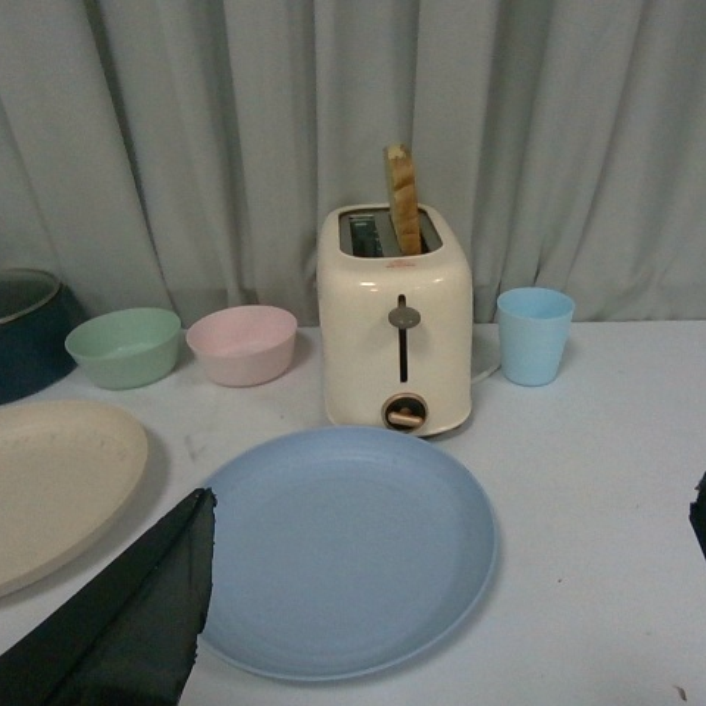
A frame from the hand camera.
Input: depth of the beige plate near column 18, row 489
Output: 48.4 cm.
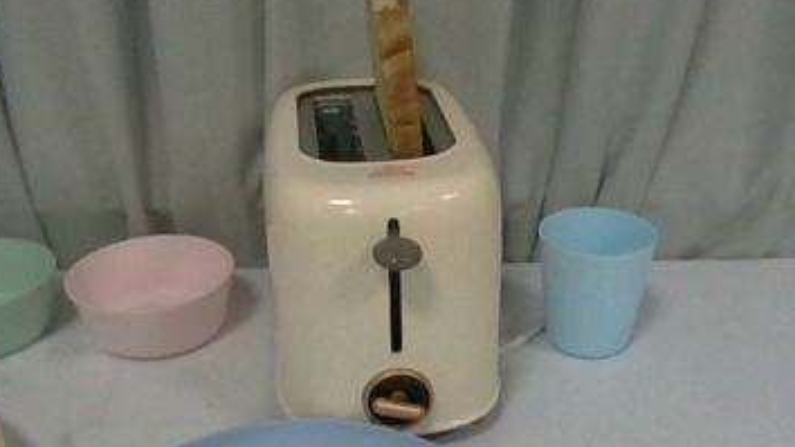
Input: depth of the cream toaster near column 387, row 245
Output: 44.5 cm.
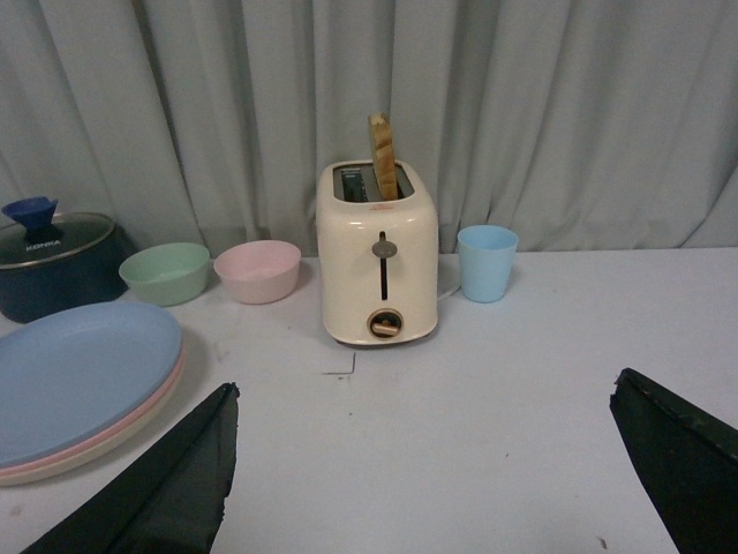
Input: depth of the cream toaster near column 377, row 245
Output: 44.1 cm.
